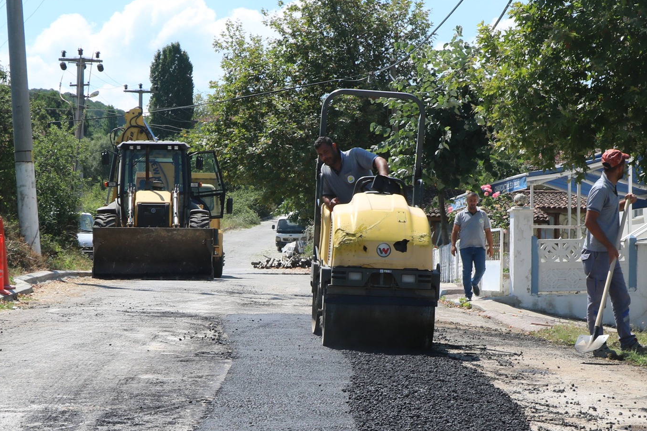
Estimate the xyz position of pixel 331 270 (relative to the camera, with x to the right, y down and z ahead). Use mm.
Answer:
(74, 487, 7627)

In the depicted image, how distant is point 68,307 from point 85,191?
17192 millimetres

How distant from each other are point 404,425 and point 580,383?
2413mm

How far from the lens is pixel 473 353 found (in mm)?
8248

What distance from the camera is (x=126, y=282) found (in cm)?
1584

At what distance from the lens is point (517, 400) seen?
246 inches

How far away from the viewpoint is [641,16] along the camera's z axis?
10723mm

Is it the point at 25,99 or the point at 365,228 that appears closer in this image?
the point at 365,228

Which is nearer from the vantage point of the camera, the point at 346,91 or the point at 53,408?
the point at 53,408

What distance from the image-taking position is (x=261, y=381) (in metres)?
6.51

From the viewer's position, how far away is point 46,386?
20.8ft

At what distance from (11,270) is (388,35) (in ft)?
62.7

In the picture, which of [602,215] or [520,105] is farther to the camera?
[520,105]

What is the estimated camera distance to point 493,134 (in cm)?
1690

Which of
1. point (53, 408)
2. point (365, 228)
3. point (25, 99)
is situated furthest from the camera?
point (25, 99)

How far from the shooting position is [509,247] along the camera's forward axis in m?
13.7

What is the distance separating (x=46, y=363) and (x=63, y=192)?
15.8 metres

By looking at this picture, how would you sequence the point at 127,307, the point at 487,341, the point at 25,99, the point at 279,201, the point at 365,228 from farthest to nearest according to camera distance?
1. the point at 279,201
2. the point at 25,99
3. the point at 127,307
4. the point at 487,341
5. the point at 365,228

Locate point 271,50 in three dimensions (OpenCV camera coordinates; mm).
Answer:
(-1893, -5951, 31680)

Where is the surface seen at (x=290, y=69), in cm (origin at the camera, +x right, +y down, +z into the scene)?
(-116, -515, 3083)

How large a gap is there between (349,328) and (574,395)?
7.19 ft

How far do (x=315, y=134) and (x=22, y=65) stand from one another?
1437cm

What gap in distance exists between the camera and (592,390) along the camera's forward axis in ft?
22.2
